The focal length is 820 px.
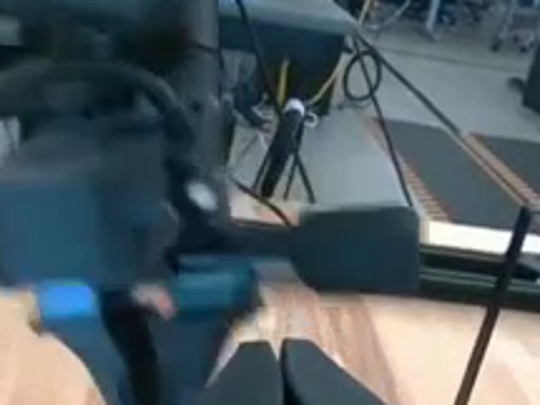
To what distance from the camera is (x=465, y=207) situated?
10.703 feet

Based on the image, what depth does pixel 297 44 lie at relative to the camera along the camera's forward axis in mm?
1091

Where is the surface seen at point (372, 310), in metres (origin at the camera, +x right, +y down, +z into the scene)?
(0.082, 0.089, 0.677)

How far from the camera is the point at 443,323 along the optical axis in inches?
26.99

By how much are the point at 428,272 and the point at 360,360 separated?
16.1 centimetres

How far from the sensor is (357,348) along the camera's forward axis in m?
0.615

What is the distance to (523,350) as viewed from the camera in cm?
66.7

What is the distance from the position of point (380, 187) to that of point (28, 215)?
2.997 metres

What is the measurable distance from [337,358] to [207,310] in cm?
34.0

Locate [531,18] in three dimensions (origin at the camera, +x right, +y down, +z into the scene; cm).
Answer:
(141.2, -99.8, 468.1)

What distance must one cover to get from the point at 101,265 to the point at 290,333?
15.71 inches

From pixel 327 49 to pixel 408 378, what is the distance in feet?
1.978

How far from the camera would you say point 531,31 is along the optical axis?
4.697 meters

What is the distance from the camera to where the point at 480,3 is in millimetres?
4685

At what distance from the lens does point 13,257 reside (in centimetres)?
23.1

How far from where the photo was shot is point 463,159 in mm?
3900

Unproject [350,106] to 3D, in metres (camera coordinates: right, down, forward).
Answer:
(0.385, -0.467, 4.133)
